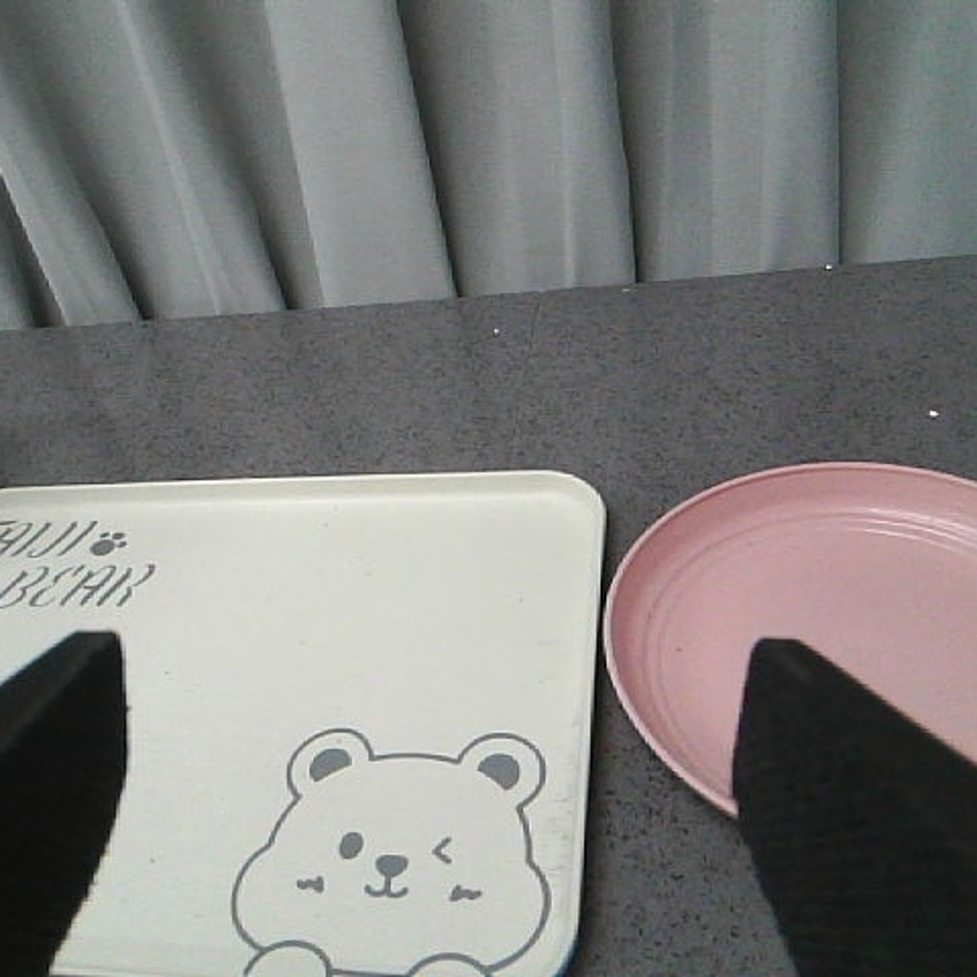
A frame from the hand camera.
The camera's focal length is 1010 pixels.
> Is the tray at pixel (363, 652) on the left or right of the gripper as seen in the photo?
left
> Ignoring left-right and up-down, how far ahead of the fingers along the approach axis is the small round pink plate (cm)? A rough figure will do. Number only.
27
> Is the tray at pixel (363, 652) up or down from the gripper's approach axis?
down
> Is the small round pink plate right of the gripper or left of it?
right
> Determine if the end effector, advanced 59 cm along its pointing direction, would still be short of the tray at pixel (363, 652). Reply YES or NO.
NO
